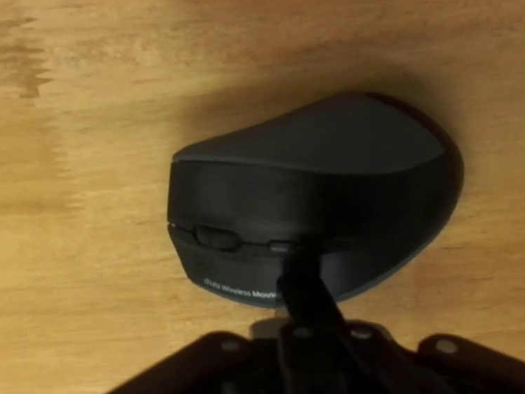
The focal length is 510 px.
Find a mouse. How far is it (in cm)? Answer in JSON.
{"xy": [237, 191], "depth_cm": 16.0}
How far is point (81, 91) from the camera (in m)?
0.18
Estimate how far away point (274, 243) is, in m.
0.16
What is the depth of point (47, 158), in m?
0.19
